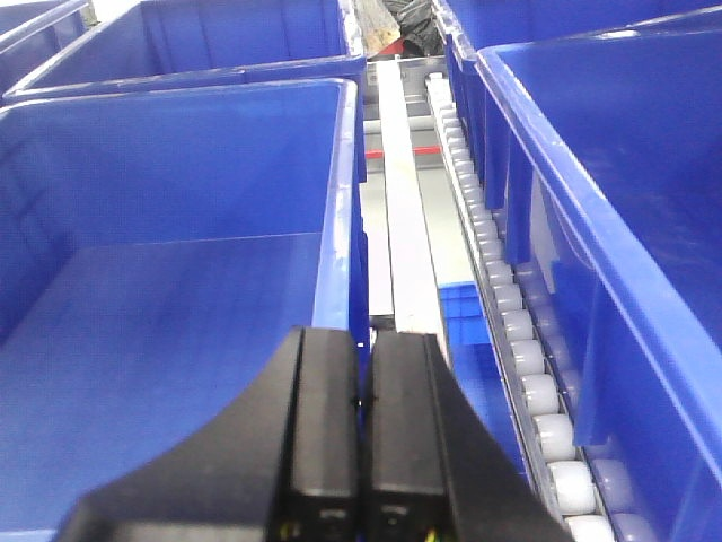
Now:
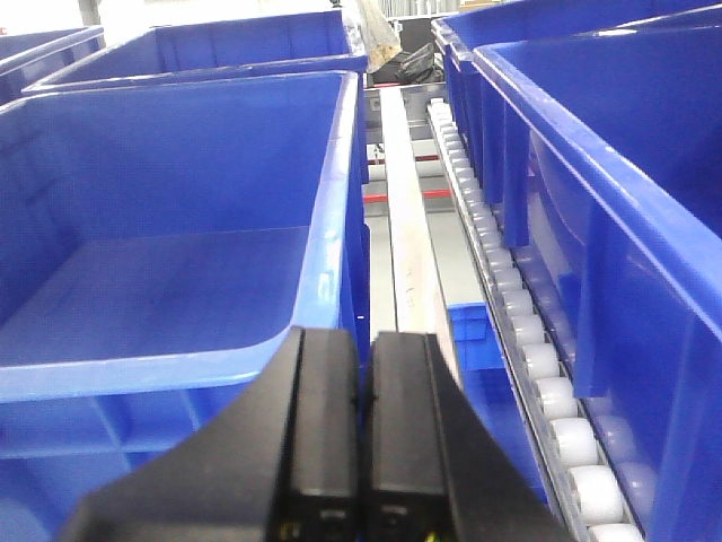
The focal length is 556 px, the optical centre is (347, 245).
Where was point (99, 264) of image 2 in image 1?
[94, 276]
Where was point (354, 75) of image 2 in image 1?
[352, 84]
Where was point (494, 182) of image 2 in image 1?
[496, 188]
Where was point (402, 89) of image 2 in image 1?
[400, 63]
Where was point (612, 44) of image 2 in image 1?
[621, 47]
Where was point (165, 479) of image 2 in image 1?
on the gripper
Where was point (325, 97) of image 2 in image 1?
[323, 107]
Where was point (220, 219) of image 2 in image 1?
[216, 226]
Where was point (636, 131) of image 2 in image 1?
[642, 135]
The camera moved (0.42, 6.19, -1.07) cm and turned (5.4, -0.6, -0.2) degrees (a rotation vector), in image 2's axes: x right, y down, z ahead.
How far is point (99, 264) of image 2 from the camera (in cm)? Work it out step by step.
In image 1: (94, 276)
Lens distortion: small
Corrected for the turn = (94, 276) rotated by (-5.4, 0.6, 0.2) degrees = (98, 328)
Parallax in y = 328 - 264 = 64 px
Pixels from centre = 328 - 245 = 83 px
Depth = (focal length × move down - pixels from centre × move ahead) / parallax = (556 × 6.19 - 83 × (-1.07)) / 64 = (3441.64 - (-88.81)) / 64 = 3530.45 / 64 = 55.2 cm
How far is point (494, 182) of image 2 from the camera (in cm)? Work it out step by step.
In image 1: (496, 188)
Lens distortion: small
Corrected for the turn = (496, 188) rotated by (-5.4, 0.6, 0.2) degrees = (502, 241)
Parallax in y = 241 - 182 = 59 px
Pixels from centre = 241 - 245 = -4 px
Depth = (focal length × move down - pixels from centre × move ahead) / parallax = (556 × 6.19 - (-4) × (-1.07)) / 59 = (3441.64 - 4.28) / 59 = 3437.36 / 59 = 58.3 cm
